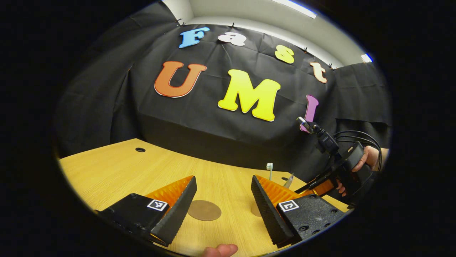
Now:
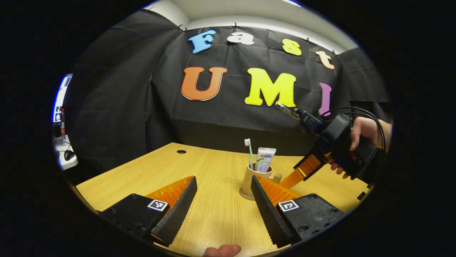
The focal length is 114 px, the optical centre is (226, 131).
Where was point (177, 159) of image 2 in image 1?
[134, 156]
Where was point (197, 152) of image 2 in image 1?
[157, 153]
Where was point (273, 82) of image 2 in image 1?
[253, 87]
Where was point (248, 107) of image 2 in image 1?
[221, 111]
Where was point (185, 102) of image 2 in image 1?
[155, 97]
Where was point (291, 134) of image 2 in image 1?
[265, 145]
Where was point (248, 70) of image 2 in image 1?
[229, 71]
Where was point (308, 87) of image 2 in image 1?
[292, 98]
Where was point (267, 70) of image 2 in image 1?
[250, 74]
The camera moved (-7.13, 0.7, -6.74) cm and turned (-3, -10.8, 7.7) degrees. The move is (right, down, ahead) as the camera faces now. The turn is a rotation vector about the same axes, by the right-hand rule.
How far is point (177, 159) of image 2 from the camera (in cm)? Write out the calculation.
Match in image 1: (134, 156)
Lens distortion: too large to triangulate
Estimated depth: about 44.0 cm
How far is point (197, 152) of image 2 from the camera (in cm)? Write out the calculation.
Match in image 1: (157, 153)
Lens distortion: too large to triangulate
Estimated depth: about 55.8 cm
